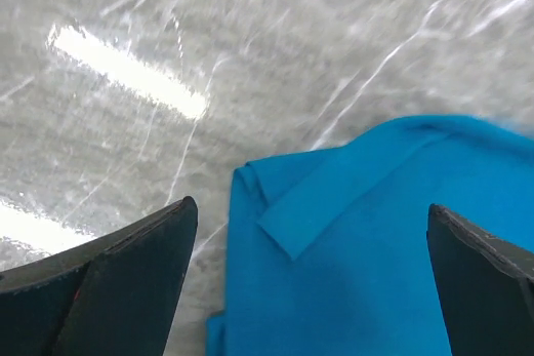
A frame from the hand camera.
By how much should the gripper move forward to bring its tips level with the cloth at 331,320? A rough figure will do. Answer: 1 cm.
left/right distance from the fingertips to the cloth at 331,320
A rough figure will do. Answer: 1 cm right.
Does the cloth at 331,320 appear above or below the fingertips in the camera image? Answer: Below.
